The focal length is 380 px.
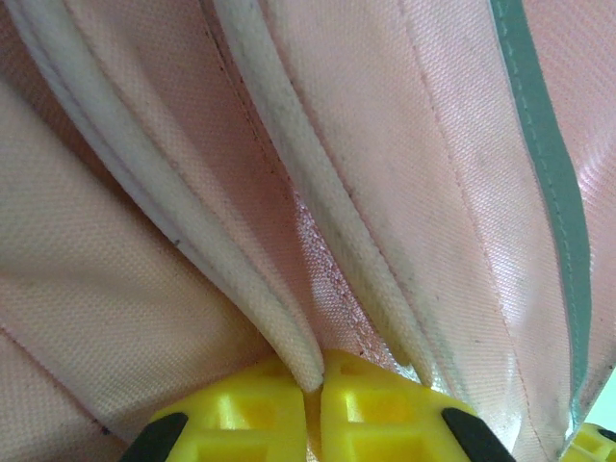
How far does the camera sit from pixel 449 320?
0.10 meters

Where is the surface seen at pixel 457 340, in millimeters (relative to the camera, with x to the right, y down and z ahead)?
(38, 28, 96)

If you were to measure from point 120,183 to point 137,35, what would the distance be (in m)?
0.02

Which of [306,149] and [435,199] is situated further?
[435,199]

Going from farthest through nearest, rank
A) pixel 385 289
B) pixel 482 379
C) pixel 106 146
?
pixel 482 379 > pixel 385 289 > pixel 106 146

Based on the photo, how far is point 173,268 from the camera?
6.9 cm

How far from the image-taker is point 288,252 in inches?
3.13

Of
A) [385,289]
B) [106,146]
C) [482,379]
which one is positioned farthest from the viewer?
[482,379]

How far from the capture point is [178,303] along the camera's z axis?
0.07 meters

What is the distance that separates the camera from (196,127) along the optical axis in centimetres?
6.7

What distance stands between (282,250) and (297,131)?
25 mm

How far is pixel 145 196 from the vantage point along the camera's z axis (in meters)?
0.06

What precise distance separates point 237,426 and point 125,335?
1.03 inches

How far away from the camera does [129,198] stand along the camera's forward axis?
6.6 centimetres

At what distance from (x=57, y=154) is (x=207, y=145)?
0.93 inches

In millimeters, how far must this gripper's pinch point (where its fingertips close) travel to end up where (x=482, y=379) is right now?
47

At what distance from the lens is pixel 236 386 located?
72 mm

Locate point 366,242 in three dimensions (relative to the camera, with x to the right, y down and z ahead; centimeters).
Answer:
(1.2, 0.2, 7.7)

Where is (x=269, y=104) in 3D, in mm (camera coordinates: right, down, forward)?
(-7, -22, 65)

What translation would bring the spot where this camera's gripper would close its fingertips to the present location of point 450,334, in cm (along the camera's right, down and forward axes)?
(3.4, -0.9, 0.1)

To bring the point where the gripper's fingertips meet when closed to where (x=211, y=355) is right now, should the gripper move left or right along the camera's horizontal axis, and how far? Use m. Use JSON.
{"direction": "left", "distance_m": 0.021}

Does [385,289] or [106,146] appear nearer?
[106,146]

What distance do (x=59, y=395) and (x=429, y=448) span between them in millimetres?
61

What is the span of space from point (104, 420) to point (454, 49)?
10.6cm

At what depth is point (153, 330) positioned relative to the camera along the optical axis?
0.07 metres

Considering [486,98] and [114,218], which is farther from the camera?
[486,98]
